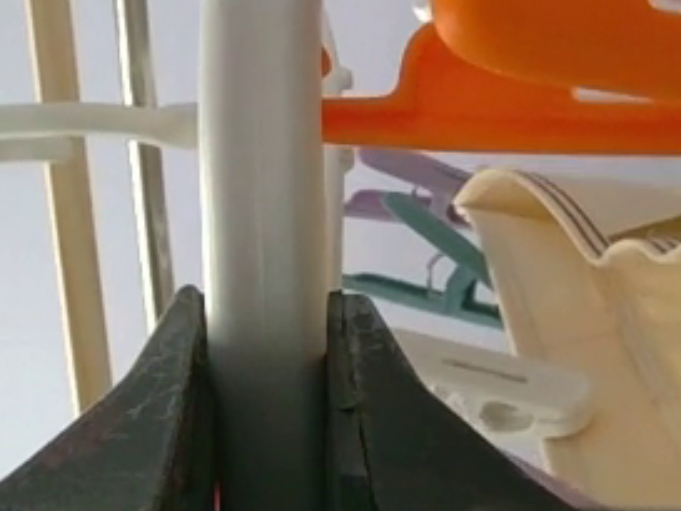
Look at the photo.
Would you say the spot at pixel x=270, y=494 is behind the spot at pixel x=63, y=88, depth-wise, from the camera's view?
=> no
Would you say the spot at pixel x=43, y=215 is behind the spot at pixel x=472, y=98, depth-wise, from the camera's view?
=> yes
Would you say the spot at pixel x=265, y=397 is behind the spot at pixel x=103, y=357, depth-wise, from the camera's view?
=> no
Estimate the real-world distance between the spot at pixel x=604, y=51 and the spot at pixel x=265, y=397. Give it in cm.
=> 6.0 cm
Looking at this photo, what's the depth of the spot at pixel x=604, y=51 in cm?
=> 13.4 cm
Could you work out the distance between the spot at pixel x=103, y=357 and the spot at pixel x=472, y=98 in cm?
=> 24.8 cm
